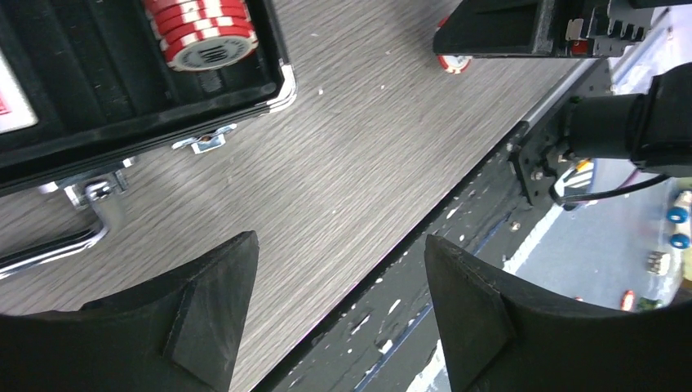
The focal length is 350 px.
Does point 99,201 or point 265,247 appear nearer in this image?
point 99,201

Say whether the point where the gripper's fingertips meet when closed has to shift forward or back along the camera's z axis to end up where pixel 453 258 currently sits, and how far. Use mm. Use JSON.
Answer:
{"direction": "back", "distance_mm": 40}

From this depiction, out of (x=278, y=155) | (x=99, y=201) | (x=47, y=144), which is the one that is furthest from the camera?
(x=278, y=155)

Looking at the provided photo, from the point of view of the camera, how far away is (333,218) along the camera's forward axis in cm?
23.9

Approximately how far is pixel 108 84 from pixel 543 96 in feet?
1.224

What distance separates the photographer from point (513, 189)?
1.141 ft

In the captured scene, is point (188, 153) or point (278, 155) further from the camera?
point (278, 155)

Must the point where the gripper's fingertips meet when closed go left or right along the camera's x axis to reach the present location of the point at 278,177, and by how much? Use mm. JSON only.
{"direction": "left", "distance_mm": 37}

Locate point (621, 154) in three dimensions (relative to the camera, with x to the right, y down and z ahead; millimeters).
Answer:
(260, -40, 330)

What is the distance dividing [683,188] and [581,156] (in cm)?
42.5

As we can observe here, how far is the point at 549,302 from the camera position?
0.072 m

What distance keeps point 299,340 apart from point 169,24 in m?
0.196

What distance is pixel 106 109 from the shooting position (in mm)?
154

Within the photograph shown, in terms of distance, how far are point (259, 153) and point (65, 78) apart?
0.092 m

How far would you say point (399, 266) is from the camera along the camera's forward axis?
10.95 inches

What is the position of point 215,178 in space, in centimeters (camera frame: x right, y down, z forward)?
(-7.2, -1.0, 19.3)

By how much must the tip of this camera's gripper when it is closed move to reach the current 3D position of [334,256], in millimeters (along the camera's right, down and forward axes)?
(-4, 23, 95)

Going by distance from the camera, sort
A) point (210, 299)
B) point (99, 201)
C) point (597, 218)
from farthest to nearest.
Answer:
point (597, 218)
point (99, 201)
point (210, 299)

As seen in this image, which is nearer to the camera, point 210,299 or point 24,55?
point 210,299

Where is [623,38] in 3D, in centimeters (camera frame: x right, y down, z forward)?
(14.7, -8.3, 18.4)

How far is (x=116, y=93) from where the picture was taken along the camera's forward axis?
6.14 inches

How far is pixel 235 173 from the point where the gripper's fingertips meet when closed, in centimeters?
8.3

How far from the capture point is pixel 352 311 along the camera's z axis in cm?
25.9

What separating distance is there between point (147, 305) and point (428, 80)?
0.819ft

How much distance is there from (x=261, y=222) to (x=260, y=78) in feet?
0.273

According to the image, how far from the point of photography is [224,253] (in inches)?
4.38

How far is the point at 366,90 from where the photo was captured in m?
0.239
